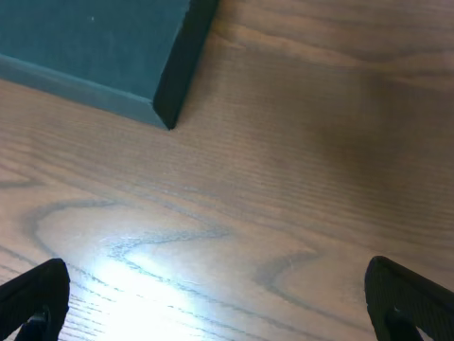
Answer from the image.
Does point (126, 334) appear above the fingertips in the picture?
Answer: No
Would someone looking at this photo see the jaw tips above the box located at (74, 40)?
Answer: No
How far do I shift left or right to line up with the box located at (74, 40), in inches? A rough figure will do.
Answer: 4 in to the left
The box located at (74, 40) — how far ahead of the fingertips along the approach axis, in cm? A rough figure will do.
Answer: Around 17 cm
